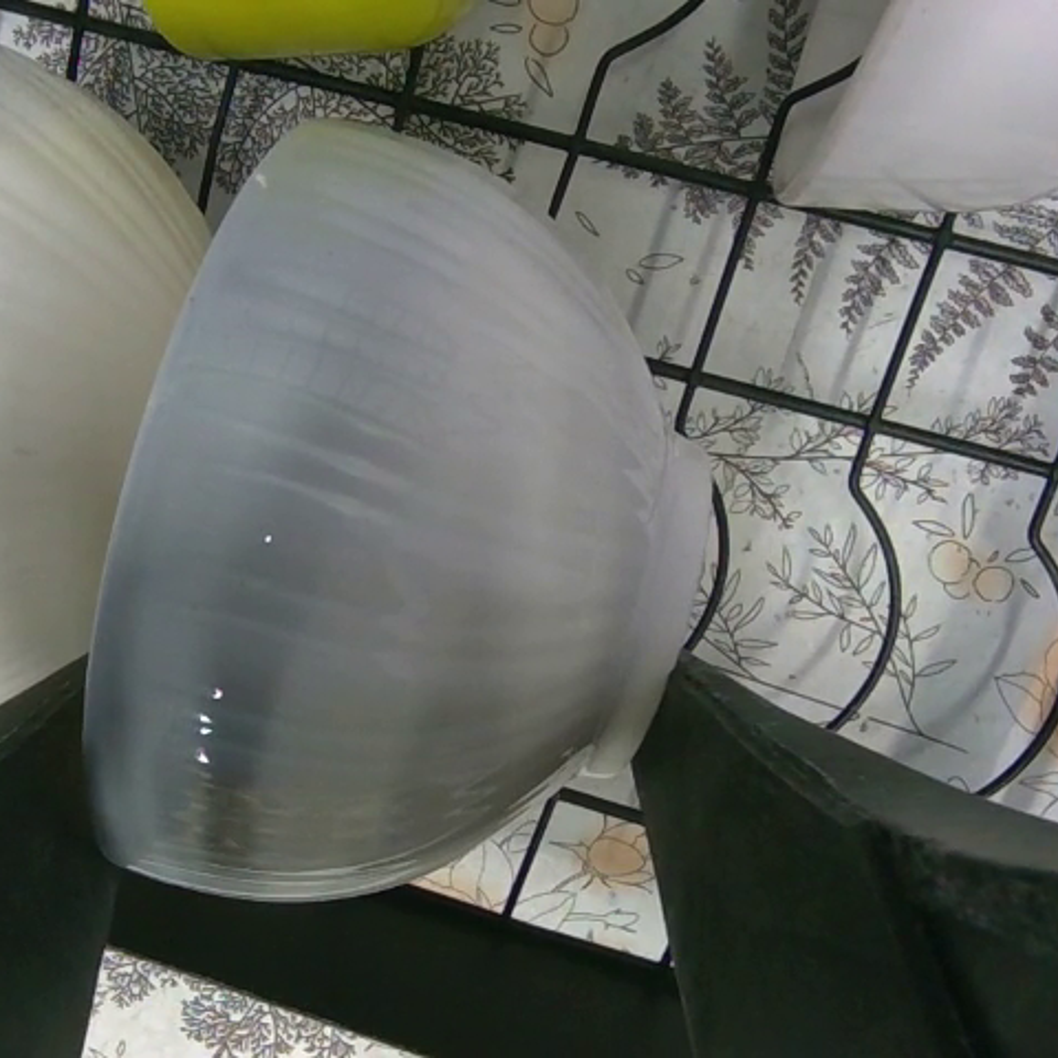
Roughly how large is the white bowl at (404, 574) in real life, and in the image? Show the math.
Physical size ≈ 8.6 cm
Opposite edges: (309, 898), (508, 199)
Size in the image = √((508 − 309)² + (898 − 199)²) = 727 px
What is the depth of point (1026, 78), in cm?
11.2
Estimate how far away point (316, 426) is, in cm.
9.6
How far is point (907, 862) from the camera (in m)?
0.067
